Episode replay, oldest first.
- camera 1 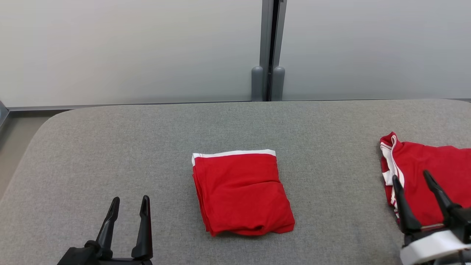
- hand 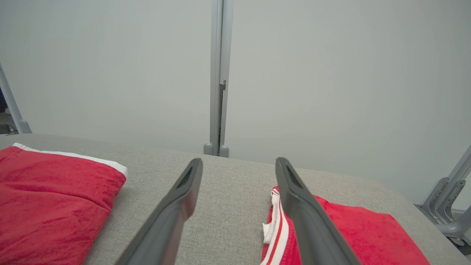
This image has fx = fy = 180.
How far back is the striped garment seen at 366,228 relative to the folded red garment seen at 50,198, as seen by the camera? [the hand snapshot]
3.8cm.

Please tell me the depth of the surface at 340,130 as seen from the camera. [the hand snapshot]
76.5cm.

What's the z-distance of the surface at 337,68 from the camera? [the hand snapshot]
67.8cm.

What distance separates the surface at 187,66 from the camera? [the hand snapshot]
71.6cm.

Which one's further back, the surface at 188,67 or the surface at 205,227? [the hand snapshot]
The surface at 188,67.

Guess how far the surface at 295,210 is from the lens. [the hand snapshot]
8.1cm.

